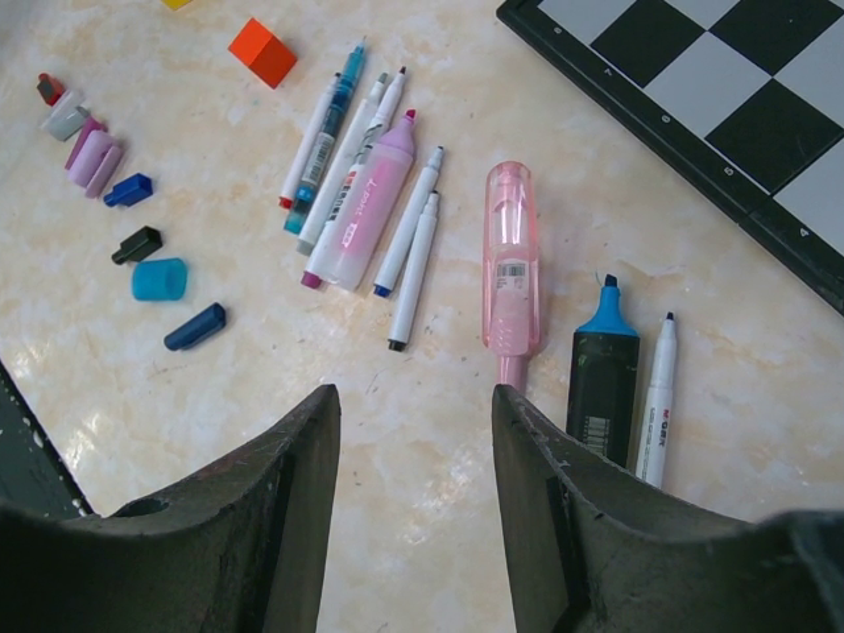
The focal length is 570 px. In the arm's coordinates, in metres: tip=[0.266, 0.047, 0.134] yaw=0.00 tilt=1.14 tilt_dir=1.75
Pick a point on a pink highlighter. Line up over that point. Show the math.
Pink highlighter: at (511, 290)
Where the gripper would land: (516, 424)
Gap right in the picture ≈ 0.003 m
Gap up in the picture ≈ 0.059 m
Picture right, in the arm's axes = (cos(yaw), sin(yaw)) = (cos(0.00), sin(0.00)) = (1.000, 0.000)
Picture up, in the arm's axes = (-sin(yaw), cos(yaw)) = (0.000, 1.000)
Move = gap right × picture right + gap up × picture up = 0.003 × (1.000, 0.000) + 0.059 × (0.000, 1.000) = (0.003, 0.059) m
Target = tip + move = (0.266, 0.047) + (0.003, 0.059) = (0.269, 0.106) m
Distance to move = √(0.003² + 0.059²) = 0.059 m
Already lined up (within 0.02 m)? 0.059 ≥ 0.02, so no
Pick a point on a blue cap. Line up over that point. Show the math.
Blue cap: at (161, 273)
Where the gripper would land: (516, 424)
Gap right in the picture ≈ -0.212 m
Gap up in the picture ≈ 0.093 m
Picture right, in the arm's axes = (cos(yaw), sin(yaw)) = (cos(0.00), sin(0.00)) = (1.000, 0.000)
Picture up, in the arm's axes = (-sin(yaw), cos(yaw)) = (0.000, 1.000)
Move = gap right × picture right + gap up × picture up = -0.212 × (1.000, 0.000) + 0.093 × (0.000, 1.000) = (-0.212, 0.093) m
Target = tip + move = (0.266, 0.047) + (-0.212, 0.093) = (0.054, 0.140) m
Distance to move = √((-0.212)² + 0.093²) = 0.232 m
Already lined up (within 0.02 m)? 0.232 ≥ 0.02, so no
